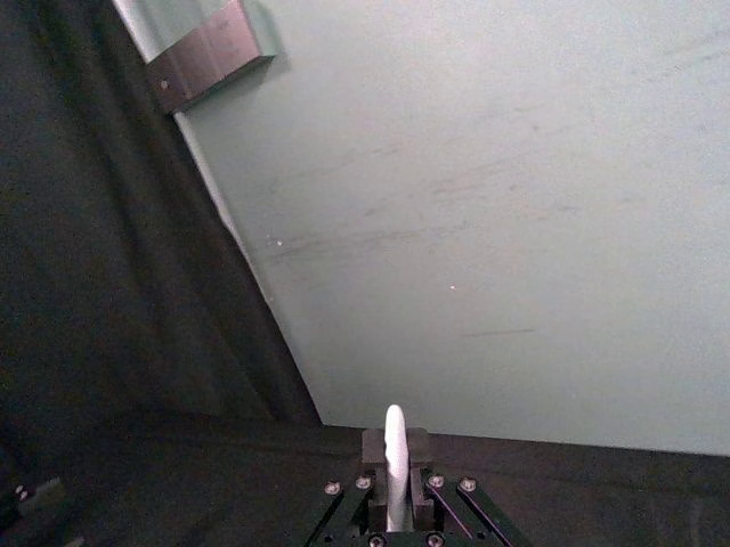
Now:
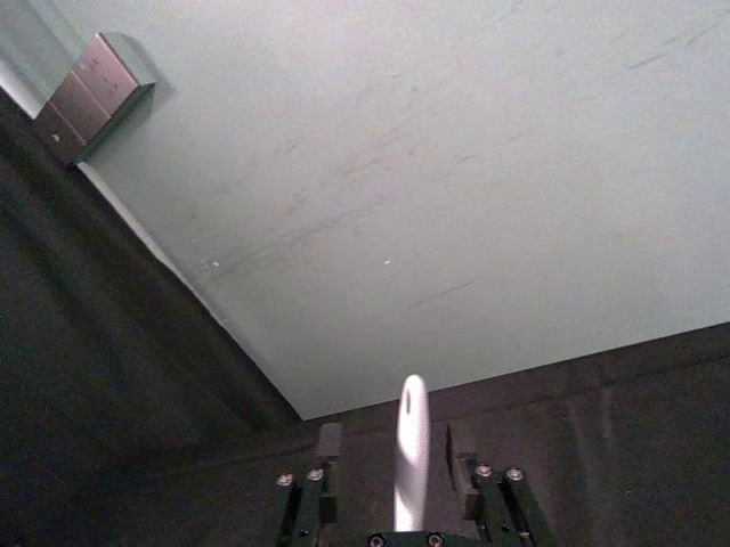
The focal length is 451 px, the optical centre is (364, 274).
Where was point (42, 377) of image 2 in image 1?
[92, 310]
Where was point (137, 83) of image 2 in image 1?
[259, 53]
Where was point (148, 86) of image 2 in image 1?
[268, 57]
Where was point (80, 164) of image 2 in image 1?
[177, 115]
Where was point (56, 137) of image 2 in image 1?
[164, 84]
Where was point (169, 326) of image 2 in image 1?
[218, 291]
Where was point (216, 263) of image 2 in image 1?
[279, 242]
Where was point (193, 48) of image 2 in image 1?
[322, 32]
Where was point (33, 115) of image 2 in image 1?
[149, 59]
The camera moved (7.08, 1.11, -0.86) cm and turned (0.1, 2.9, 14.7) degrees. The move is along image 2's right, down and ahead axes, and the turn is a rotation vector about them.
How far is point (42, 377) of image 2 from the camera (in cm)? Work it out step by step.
Match in image 1: (92, 310)
Lens distortion: small
Corrected for the turn = (92, 310) rotated by (-0.1, -2.9, -14.7) degrees = (79, 385)
Disparity in x = 79 − 42 = 37 px
Pixels from centre = 79 − 364 = -285 px
Depth = (focal length × move right − pixels from centre × move ahead) ÷ disparity = (451 × 7.08 − (-285) × (-0.86)) ÷ 37 = (3193.08 − 245.1) ÷ 37 = 2947.98 ÷ 37 = 79.7 cm
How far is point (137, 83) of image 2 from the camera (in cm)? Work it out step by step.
Match in image 1: (259, 53)
Lens distortion: small
Corrected for the turn = (259, 53) rotated by (-0.1, -2.9, -14.7) degrees = (181, 88)
Disparity in x = 181 − 137 = 44 px
Pixels from centre = 181 − 364 = -183 px
Depth = (focal length × move right − pixels from centre × move ahead) ÷ disparity = (451 × 7.08 − (-183) × (-0.86)) ÷ 44 = (3193.08 − 157.38) ÷ 44 = 3035.7 ÷ 44 = 69.0 cm
